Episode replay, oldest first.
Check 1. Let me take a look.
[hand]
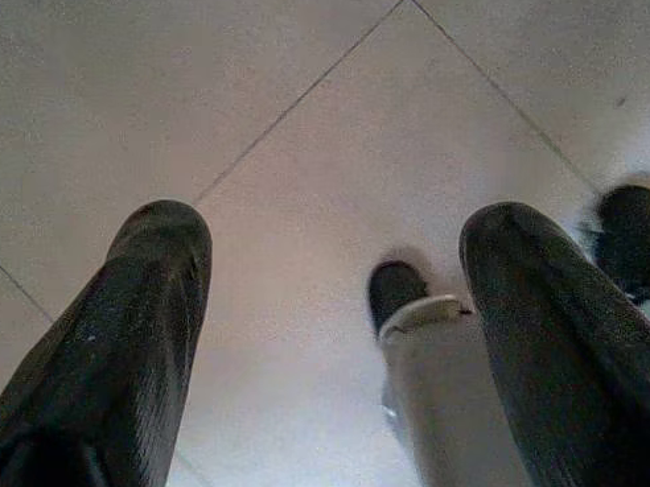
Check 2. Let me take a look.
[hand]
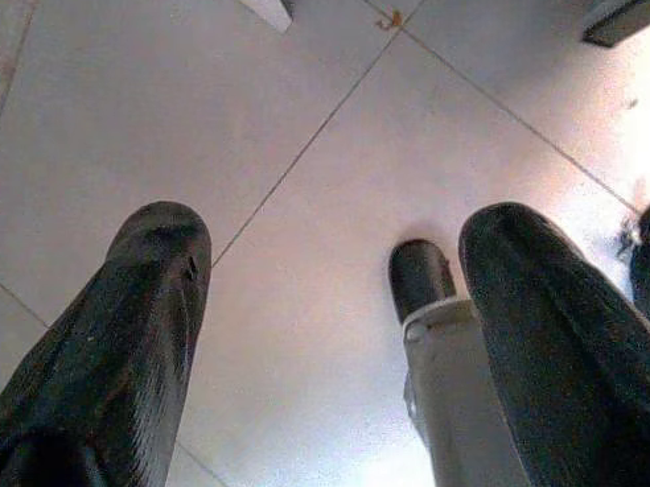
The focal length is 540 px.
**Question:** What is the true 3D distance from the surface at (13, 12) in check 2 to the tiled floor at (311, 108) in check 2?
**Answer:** 41.4 centimeters.

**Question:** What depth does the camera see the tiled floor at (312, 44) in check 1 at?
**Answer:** 61.3 centimeters.

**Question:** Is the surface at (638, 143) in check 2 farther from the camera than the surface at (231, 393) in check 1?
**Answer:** No.

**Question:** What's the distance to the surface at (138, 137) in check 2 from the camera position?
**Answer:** 64.9 centimeters.

